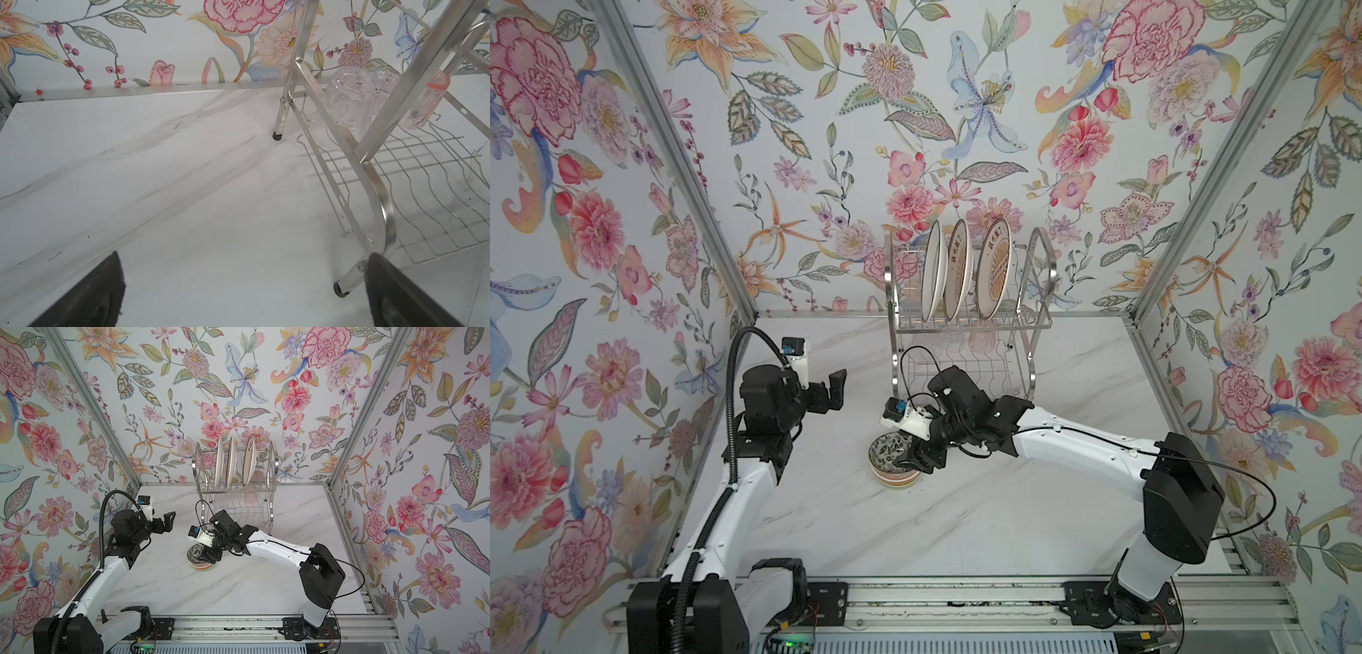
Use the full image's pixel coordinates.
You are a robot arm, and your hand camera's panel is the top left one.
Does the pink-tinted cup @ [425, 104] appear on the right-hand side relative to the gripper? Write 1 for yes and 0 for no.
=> 1
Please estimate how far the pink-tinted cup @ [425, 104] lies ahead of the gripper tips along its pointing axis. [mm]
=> 309 millimetres.
